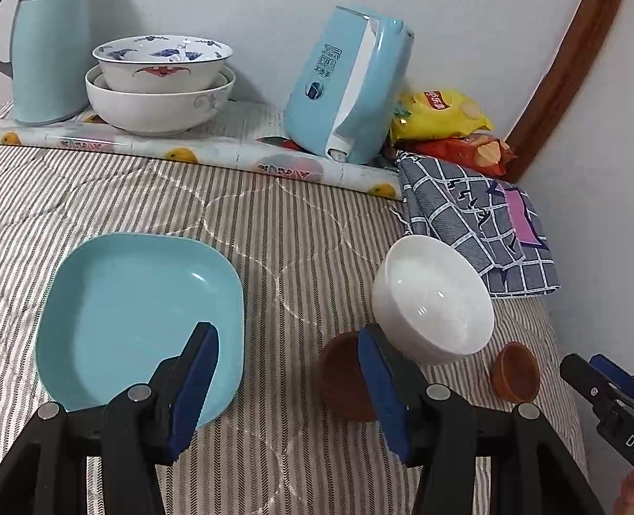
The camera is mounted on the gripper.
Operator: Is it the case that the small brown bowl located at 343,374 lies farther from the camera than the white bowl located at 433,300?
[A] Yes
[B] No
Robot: [B] No
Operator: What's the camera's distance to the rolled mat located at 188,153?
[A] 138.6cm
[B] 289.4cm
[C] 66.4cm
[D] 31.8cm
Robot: [D] 31.8cm
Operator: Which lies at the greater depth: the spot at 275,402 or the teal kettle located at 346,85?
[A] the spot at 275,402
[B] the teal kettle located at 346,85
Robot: [B] the teal kettle located at 346,85
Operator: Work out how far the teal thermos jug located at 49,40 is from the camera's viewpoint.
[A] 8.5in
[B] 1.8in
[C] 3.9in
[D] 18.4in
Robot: [A] 8.5in
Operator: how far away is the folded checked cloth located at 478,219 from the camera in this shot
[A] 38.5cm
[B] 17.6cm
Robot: [A] 38.5cm
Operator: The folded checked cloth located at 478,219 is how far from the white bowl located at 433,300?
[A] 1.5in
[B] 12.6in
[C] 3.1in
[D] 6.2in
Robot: [D] 6.2in
